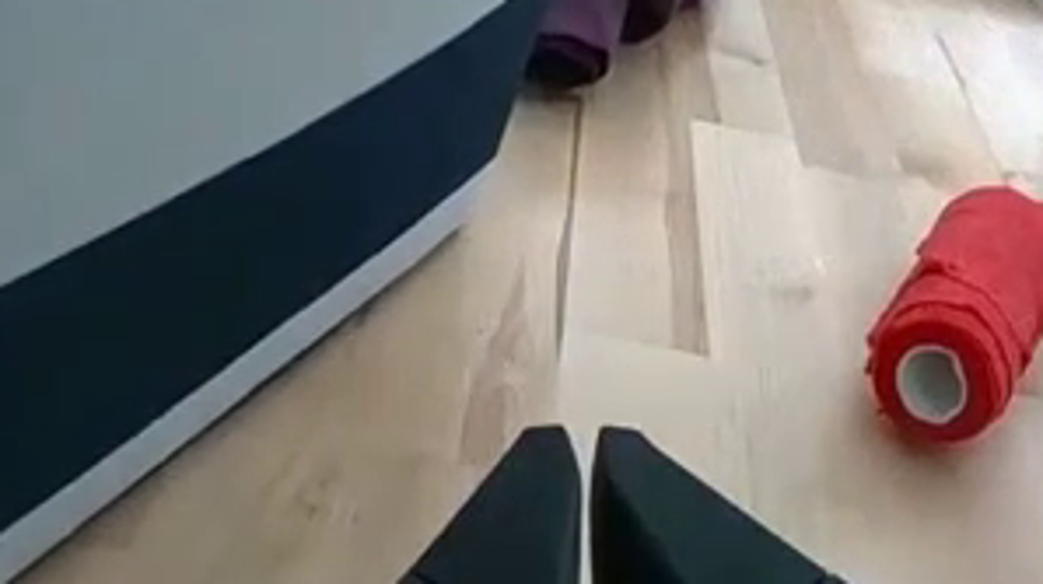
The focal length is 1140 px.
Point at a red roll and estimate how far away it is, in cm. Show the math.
Position in the image: (974, 305)
Endpoints: (905, 281), (1034, 351)
Size in pixels = sqrt((1034 - 905)**2 + (351 - 281)**2) = 147 px
Physical size ~ 4.3 cm
Distance = focal length * physical size / size in pixels = 1140 * 4.3 / 147 = 33.3 cm
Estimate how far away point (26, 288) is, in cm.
17.1
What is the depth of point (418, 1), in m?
0.24
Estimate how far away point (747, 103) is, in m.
0.49
